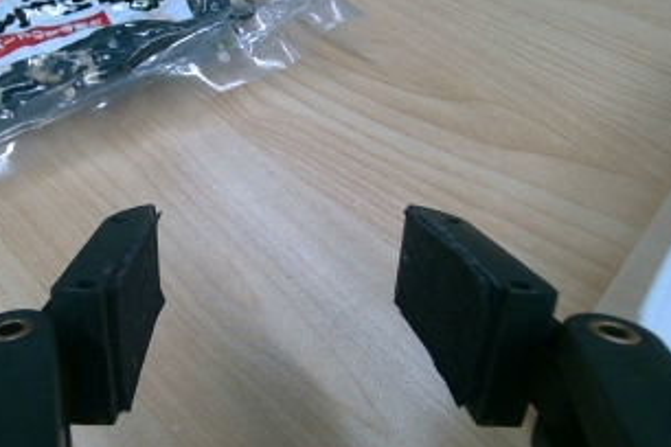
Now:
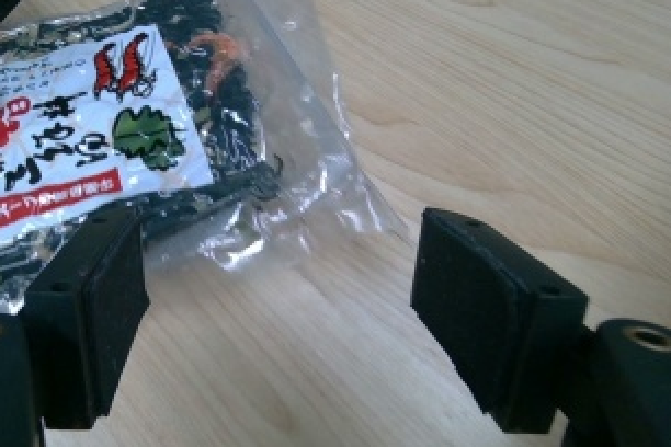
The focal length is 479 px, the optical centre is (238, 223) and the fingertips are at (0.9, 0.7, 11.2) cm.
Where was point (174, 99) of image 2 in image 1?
out of view
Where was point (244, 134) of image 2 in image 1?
out of view
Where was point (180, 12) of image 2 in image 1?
out of view
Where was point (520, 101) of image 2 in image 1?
[487, 27]
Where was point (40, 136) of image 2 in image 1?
out of view
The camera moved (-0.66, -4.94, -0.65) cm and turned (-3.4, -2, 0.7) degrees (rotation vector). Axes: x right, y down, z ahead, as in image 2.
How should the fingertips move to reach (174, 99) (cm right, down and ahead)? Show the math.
In image 1: out of view, so can't triangulate
Depth ≈ 20.1 cm
Right of the camera = (x − centre x) × depth / focal length = (174 − 238) × 20.1 / 479 = -2.7 cm
Down from the camera = (y − centre y) × depth / focal length = (99 − 223) × 20.1 / 479 = -5.2 cm
From the fingertips = (right, down, depth) − fingertips = (-2.7, -5.2, 20.1) − (0.9, 0.7, 11.2) = (-3.6, -5.9, 8.9) cm
Between the fingers? no
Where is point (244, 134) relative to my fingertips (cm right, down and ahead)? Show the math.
In image 1: out of view, so can't triangulate
Depth ≈ 19.7 cm
Right of the camera = (x − centre x) × depth / focal length = (244 − 238) × 19.7 / 479 = 0.2 cm
Down from the camera = (y − centre y) × depth / focal length = (134 − 223) × 19.7 / 479 = -3.7 cm
From the fingertips = (right, down, depth) − fingertips = (0.2, -3.7, 19.7) − (0.9, 0.7, 11.2) = (-0.7, -4.4, 8.5) cm
Between the fingers? no
